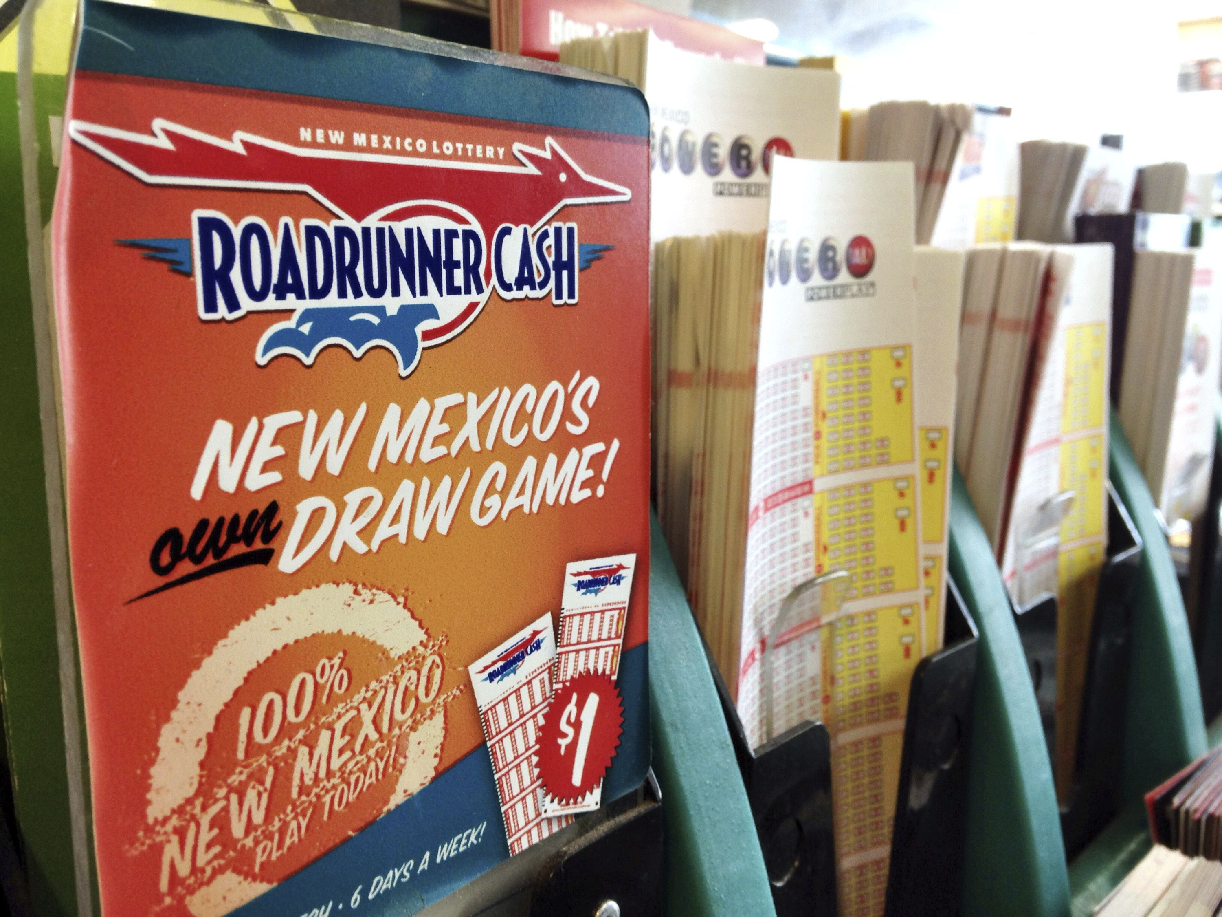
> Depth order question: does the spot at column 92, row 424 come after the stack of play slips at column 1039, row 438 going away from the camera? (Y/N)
N.
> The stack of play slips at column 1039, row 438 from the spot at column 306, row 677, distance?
25.8 cm.
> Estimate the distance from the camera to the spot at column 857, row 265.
28.0 cm.
